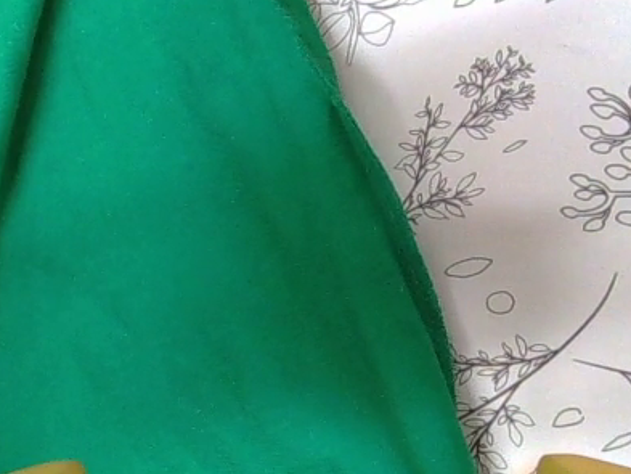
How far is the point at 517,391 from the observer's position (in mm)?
148

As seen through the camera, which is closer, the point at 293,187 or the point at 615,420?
the point at 615,420

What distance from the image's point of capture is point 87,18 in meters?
0.19

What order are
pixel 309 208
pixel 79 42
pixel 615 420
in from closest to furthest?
1. pixel 615 420
2. pixel 309 208
3. pixel 79 42

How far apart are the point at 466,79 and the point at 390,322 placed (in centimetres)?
6.3

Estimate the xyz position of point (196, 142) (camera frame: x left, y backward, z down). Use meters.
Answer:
(0.033, -0.174, -0.026)

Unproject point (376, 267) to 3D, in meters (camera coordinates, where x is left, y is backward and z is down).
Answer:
(-0.015, -0.157, 0.008)

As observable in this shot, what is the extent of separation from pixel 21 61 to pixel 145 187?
2.23 inches

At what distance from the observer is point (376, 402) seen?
0.502 ft

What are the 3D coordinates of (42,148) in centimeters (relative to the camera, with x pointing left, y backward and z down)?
(8.2, -18.7, -2.7)

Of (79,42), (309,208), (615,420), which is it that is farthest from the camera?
(79,42)

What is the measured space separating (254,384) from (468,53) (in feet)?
0.33

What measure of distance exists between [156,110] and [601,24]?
118 mm

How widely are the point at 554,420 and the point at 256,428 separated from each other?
2.88 inches

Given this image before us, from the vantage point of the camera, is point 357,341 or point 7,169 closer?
point 357,341

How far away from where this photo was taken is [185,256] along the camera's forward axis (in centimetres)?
17.3

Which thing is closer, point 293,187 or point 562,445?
point 562,445

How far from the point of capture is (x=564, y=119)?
0.15 m

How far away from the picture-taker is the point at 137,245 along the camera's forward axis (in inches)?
6.97

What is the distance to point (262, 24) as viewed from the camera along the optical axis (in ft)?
0.56

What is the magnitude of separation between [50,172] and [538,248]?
0.14 meters

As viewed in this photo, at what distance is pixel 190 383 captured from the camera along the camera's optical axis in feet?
0.55

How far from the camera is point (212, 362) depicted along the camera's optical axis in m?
0.17
